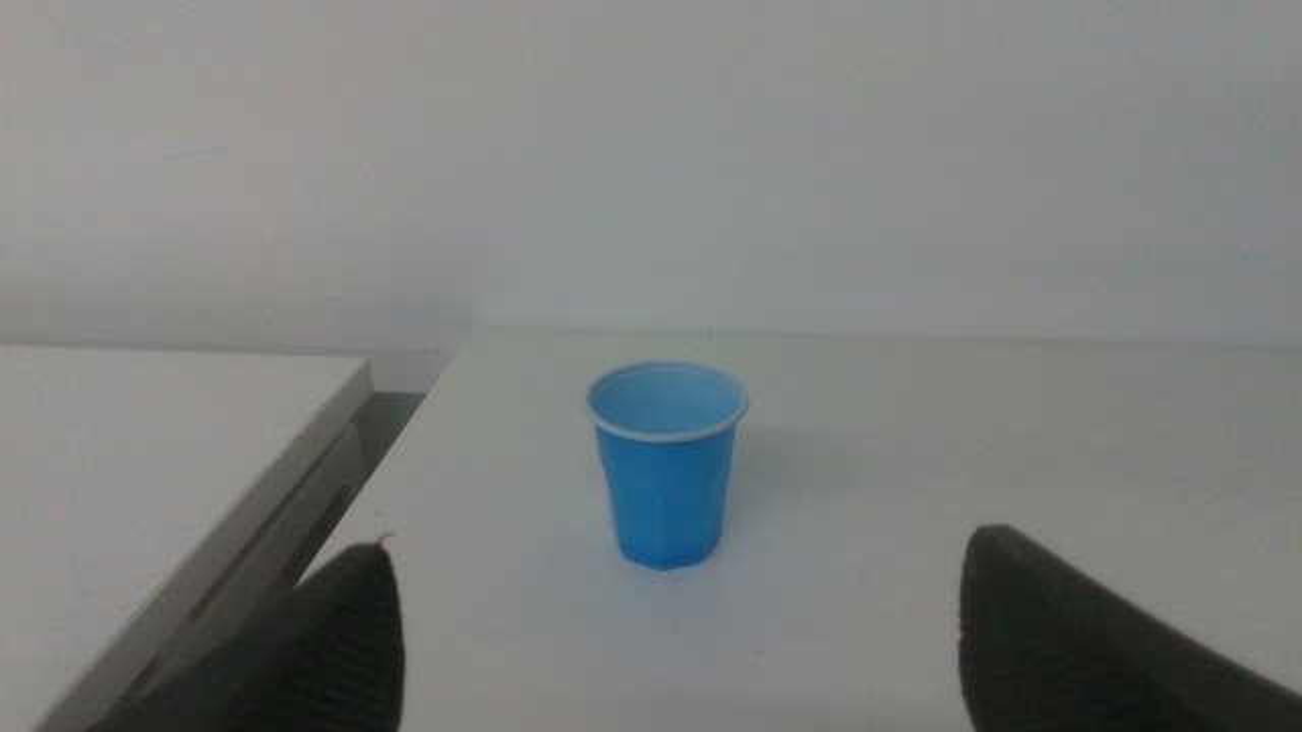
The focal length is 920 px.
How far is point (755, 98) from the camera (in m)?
0.57
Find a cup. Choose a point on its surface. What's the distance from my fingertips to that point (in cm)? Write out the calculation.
Where the fingertips would meet: pixel (690, 591), depth ≈ 11.9 cm
Cup: pixel (666, 466), depth ≈ 37.2 cm
Ahead = object depth - fingertip depth = 37.2 - 11.9 = 25.3 cm
Right of the fingertips ≈ -0.2 cm
Down from the fingertips ≈ 1.0 cm
Total distance = √(ahead² + right² + down²) = √(25.3² + (-0.2)² + 1.0²) = 25.3 cm
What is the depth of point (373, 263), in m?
0.65
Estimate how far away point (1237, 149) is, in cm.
56.9
